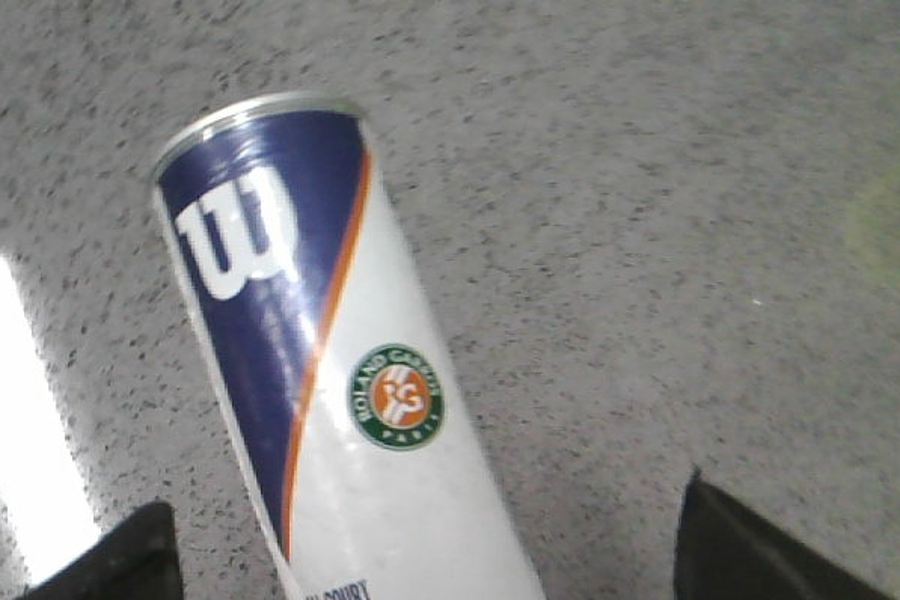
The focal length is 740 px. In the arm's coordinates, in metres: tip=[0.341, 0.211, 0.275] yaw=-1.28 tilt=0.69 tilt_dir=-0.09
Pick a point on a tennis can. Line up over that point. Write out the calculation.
Tennis can: pixel (412, 584)
Where the gripper would land: (343, 552)
Offset right in the picture ≈ 0.018 m
Offset up in the picture ≈ -0.007 m
Picture right, in the arm's axes = (cos(yaw), sin(yaw)) = (cos(-1.28), sin(-1.28)) = (0.287, -0.958)
Picture up, in the arm's axes = (-sin(yaw), cos(yaw)) = (0.958, 0.287)
Move = offset right × picture right + offset up × picture up = 0.018 × (0.287, -0.958) + (-0.007) × (0.958, 0.287) = (-0.002, -0.019) m
New position = tip + move = (0.341, 0.211) + (-0.002, -0.019) = (0.339, 0.192) m
Length of the move = √((-0.002)² + (-0.019)²) = 0.019 m
Lined up before moving (within 0.02 m)? 0.019 < 0.02, so yes
